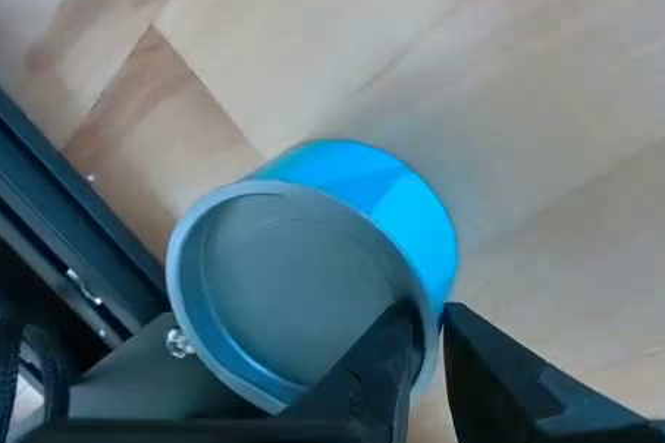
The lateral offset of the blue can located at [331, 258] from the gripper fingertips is 2 cm left.
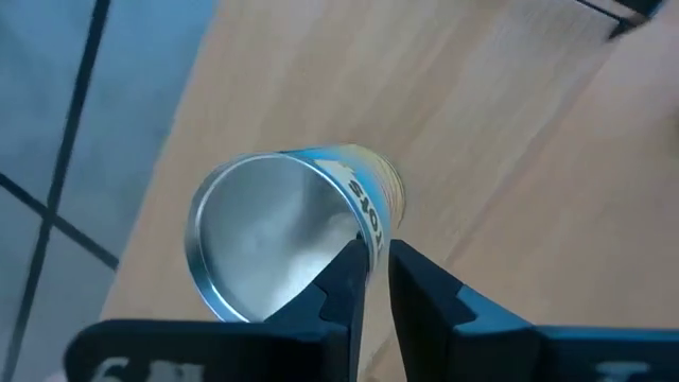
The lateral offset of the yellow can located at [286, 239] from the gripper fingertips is 3 cm left.
